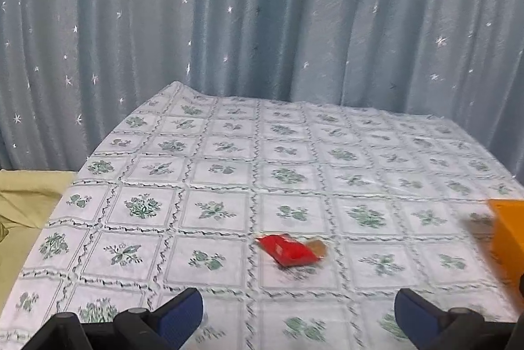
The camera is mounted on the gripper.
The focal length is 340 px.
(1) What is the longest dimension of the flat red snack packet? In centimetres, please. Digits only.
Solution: 7.2
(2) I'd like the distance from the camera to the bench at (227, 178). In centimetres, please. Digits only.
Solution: 47.8
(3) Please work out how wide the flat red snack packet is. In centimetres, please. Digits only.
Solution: 3.3
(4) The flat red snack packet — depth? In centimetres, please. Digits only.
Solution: 35.1
